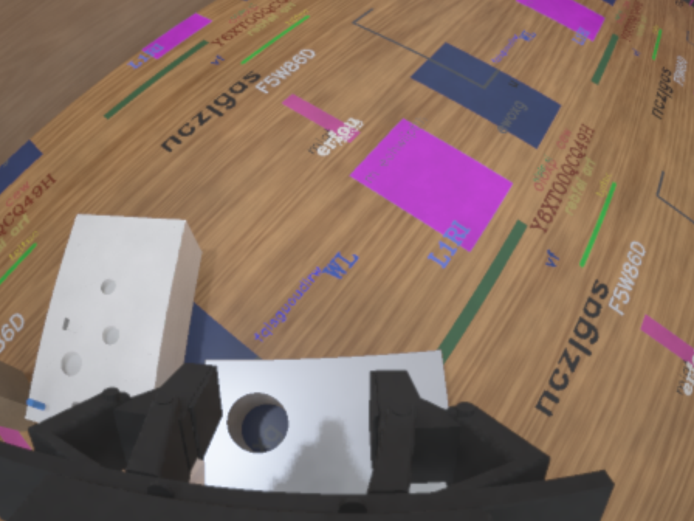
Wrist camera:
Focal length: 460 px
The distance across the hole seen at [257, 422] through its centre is 36 mm.
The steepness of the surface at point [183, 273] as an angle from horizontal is 90 deg.
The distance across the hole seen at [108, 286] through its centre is 12 mm.
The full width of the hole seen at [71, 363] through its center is 17 mm.
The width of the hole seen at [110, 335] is 13 mm.
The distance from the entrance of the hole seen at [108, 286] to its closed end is 5 mm.
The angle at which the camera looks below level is 64 deg.
